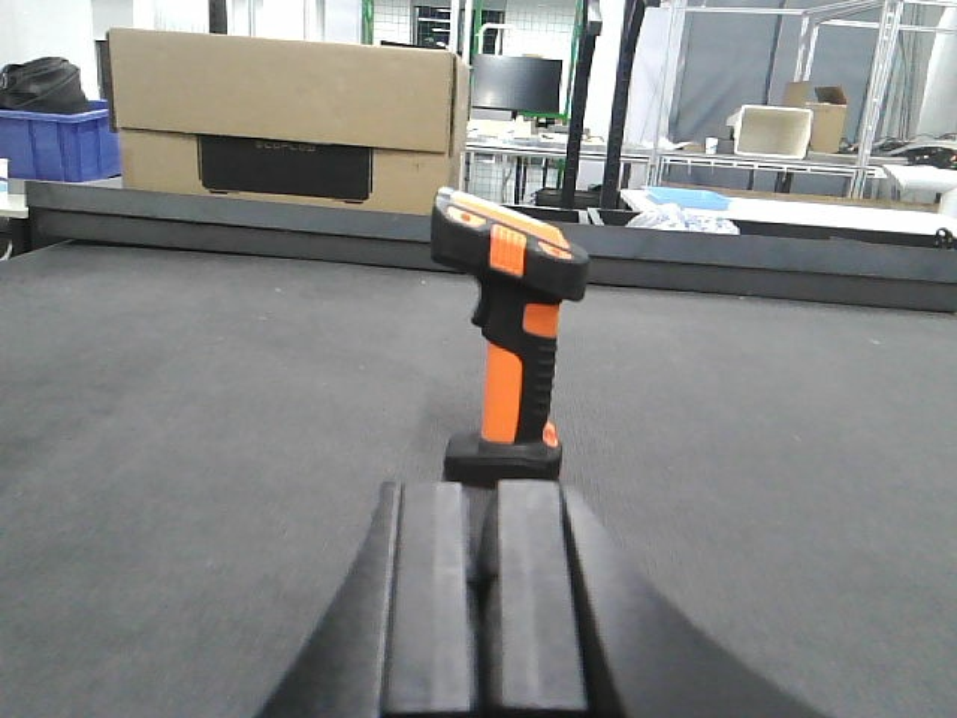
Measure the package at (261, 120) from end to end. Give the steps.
Physical size ≈ 47.9 cm
Edges: (113, 110), (464, 134)
Size in the image = √((464 - 113)² + (134 - 110)²) = 352 px
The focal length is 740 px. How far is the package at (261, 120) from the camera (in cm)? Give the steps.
Depth = focal length × physical size / size in the image = 740 × 47.9 / 352 = 100.7 cm
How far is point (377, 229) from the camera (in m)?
1.023
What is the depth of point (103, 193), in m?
1.028
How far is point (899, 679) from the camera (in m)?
0.330
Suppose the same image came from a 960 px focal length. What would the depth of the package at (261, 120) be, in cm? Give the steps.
Depth = focal length × physical size / size in the image = 960 × 47.9 / 352 = 130.6 cm
